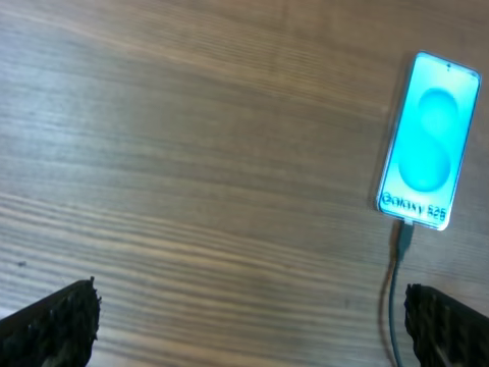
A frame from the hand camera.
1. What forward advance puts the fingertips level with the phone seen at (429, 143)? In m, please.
0.211 m
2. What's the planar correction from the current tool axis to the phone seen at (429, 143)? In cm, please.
15.4 cm right, 2.4 cm down
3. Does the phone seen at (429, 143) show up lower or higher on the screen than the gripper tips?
higher
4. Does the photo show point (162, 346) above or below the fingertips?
below
